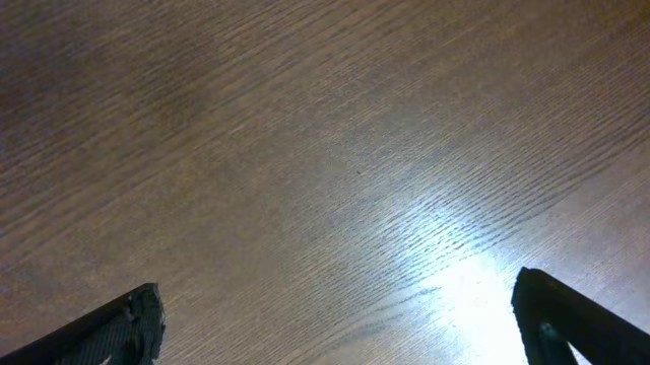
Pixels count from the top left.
* **camera depth of the spot at pixel (470, 118):** 21.3 cm
* **the spot at pixel (90, 38) z distance from camera:** 16.2 cm
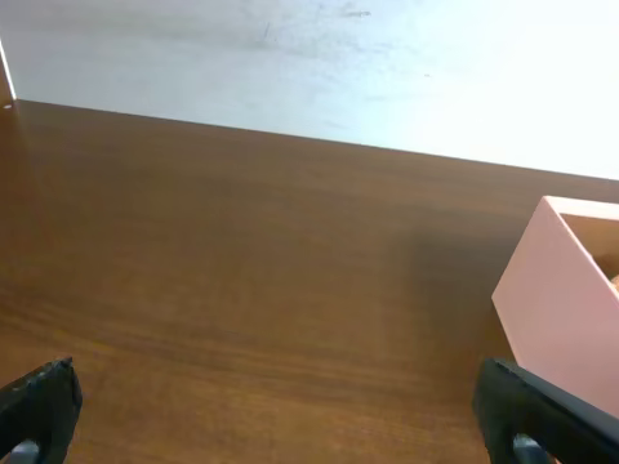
* **camera depth of the spot at pixel (439, 347):** 32.0 cm
* **the spot at pixel (286, 380) z distance from camera:** 28.0 cm
